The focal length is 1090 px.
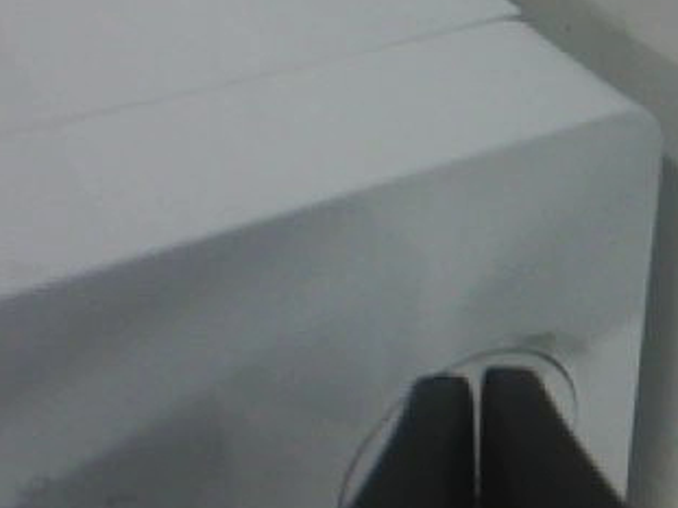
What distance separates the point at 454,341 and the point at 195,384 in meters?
0.031

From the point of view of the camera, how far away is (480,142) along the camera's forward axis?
12.4 centimetres

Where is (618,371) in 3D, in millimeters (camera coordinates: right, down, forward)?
(36, 15, 141)

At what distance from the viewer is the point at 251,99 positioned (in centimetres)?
13.3

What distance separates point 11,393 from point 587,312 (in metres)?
0.067

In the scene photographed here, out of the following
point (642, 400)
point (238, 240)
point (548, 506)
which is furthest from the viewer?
point (642, 400)

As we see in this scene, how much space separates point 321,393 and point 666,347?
65 millimetres

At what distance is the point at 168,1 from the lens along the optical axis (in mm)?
155

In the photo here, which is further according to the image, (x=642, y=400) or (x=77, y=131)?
(x=642, y=400)

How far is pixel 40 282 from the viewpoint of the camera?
10.4 centimetres

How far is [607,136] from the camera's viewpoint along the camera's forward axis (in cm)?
12.5

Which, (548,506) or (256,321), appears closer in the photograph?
(548,506)

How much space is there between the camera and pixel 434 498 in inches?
3.59

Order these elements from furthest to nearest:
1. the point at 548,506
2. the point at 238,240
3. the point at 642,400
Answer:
the point at 642,400, the point at 238,240, the point at 548,506

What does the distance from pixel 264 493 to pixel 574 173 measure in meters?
0.050

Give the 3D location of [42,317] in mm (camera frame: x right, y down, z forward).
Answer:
(-26, 6, 103)

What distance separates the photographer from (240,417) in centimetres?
11.7

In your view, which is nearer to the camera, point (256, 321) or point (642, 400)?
point (256, 321)

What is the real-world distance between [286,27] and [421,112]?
0.029 m

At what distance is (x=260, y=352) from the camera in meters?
0.115

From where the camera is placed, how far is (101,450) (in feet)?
0.360

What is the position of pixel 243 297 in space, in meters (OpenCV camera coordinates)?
(-0.009, 0.004, 0.112)
